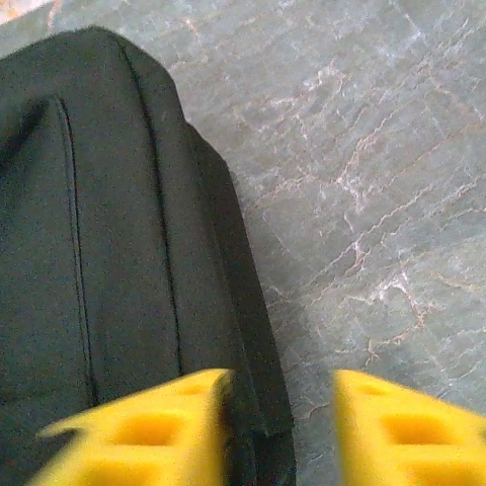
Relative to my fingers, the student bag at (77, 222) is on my left.
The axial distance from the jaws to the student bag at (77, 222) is 7.0 cm.
